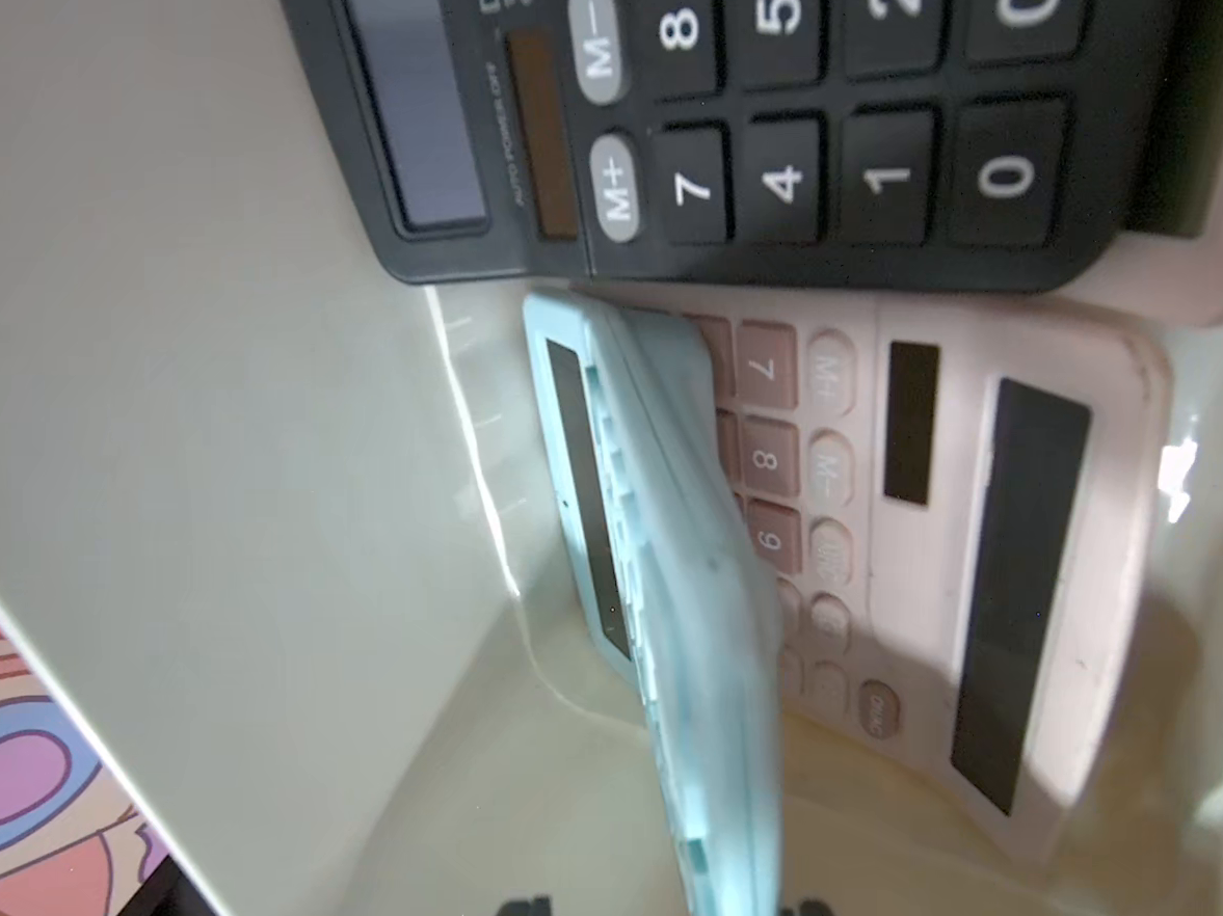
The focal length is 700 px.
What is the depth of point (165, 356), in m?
0.135
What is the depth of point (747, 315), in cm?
15.3
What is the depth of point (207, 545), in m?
0.148
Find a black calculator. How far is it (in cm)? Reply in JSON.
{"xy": [809, 103], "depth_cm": 11.0}
